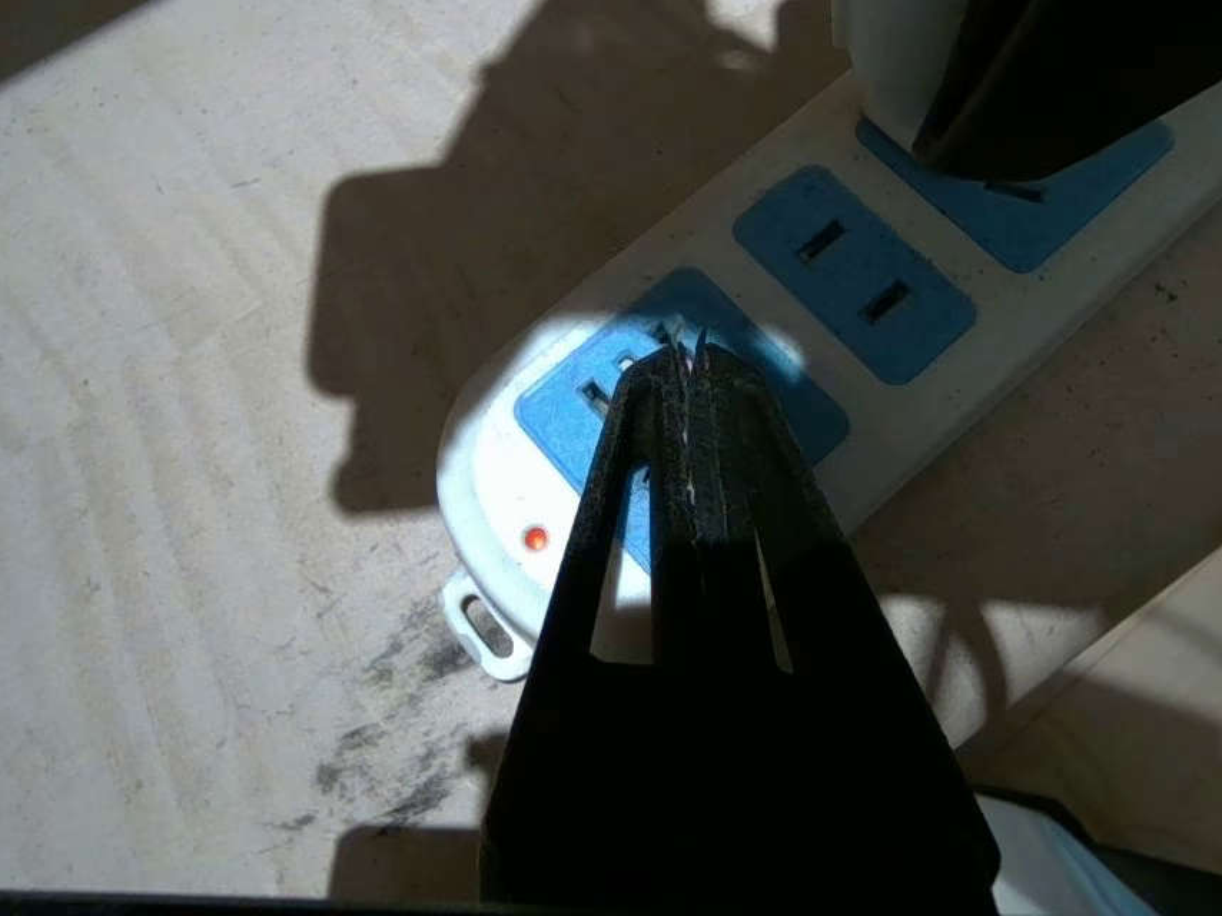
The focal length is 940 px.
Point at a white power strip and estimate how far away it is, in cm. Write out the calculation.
Location: (913, 355)
Edge pixels: (770, 136), (986, 408)
Size in pixels = sqrt((986 - 770)**2 + (408 - 136)**2) = 347 px
Physical size ~ 5.7 cm
Distance from the camera = focal length * physical size / size in pixels = 940 * 5.7 / 347 = 15.4 cm
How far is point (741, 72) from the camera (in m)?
0.199
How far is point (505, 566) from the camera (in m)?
0.140
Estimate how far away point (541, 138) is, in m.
0.197
